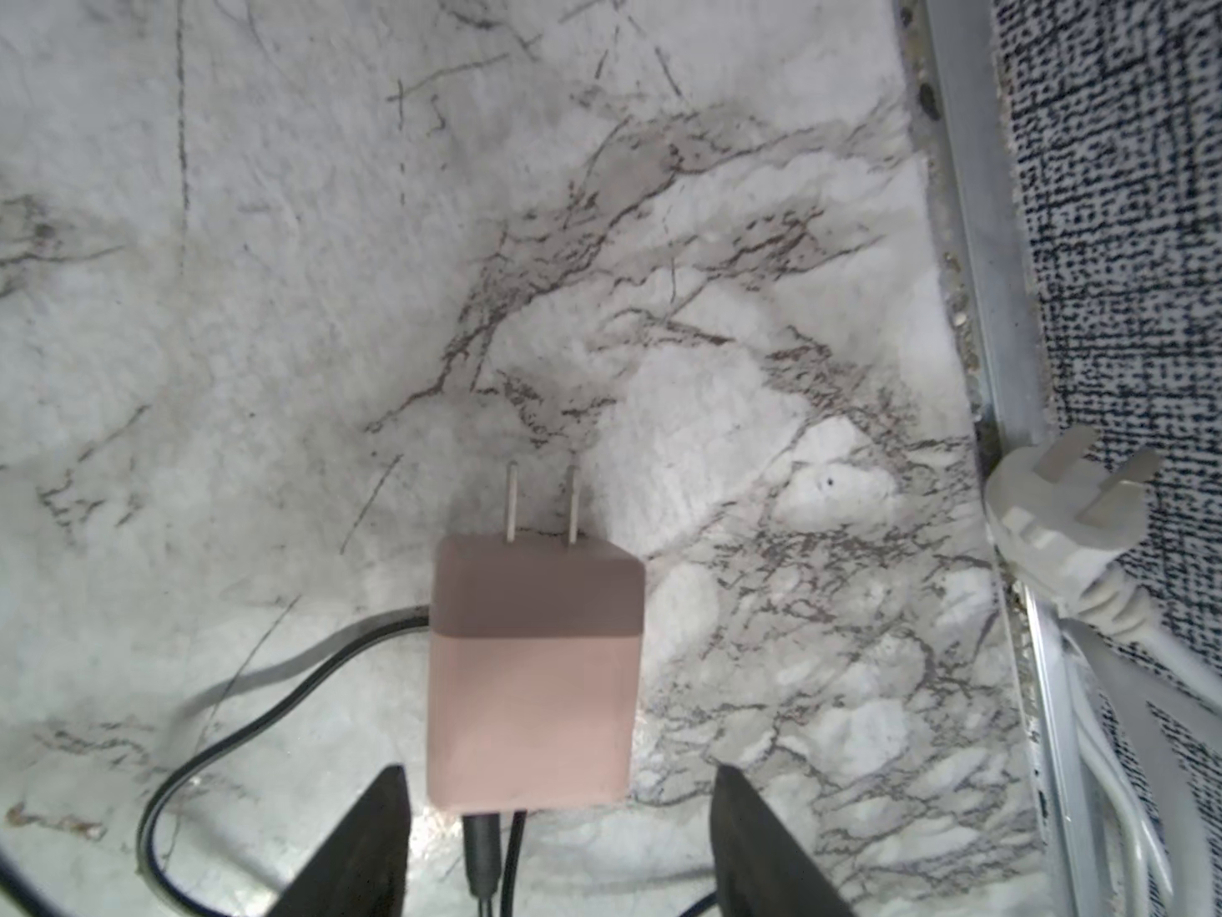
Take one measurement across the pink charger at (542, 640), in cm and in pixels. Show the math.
Real span ≈ 3.9 cm
Edge pixels: (431, 638), (641, 643)
Apparent span = sqrt((641 - 431)^2 + (643 - 638)^2) = 210 px
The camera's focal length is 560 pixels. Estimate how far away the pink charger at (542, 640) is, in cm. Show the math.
Distance from the camera = focal length * real span / apparent span = 560 * 3.9 / 210 = 10.4 cm
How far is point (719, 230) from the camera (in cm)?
12.7
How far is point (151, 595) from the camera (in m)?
0.118
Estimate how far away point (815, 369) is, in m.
0.139
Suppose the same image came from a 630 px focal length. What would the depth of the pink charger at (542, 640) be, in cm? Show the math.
Distance from the camera = focal length * real span / apparent span = 630 * 3.9 / 210 = 11.7 cm
